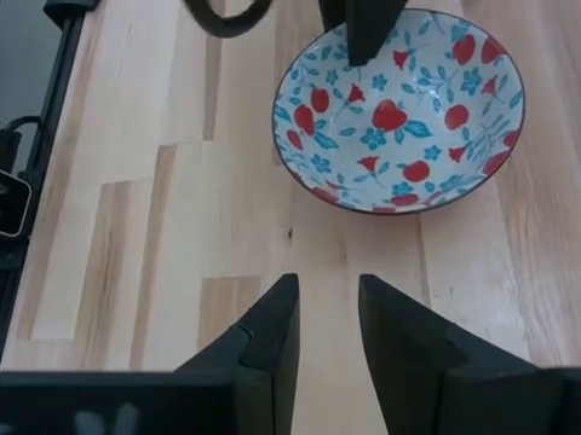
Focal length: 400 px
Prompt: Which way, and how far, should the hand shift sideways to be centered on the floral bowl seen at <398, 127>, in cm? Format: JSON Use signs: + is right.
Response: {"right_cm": 5.4}

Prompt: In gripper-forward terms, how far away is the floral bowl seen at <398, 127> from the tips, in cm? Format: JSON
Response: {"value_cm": 14.4}

